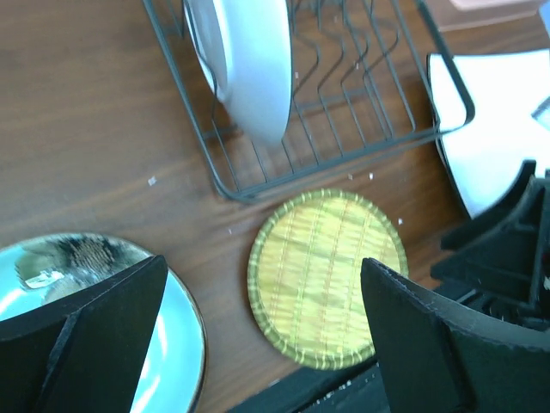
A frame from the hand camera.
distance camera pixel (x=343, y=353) Approximately 0.336 meters.
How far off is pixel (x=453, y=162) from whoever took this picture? The camera is 0.390 meters from pixel (x=453, y=162).
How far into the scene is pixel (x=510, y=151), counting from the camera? Estimated at 0.426 meters.
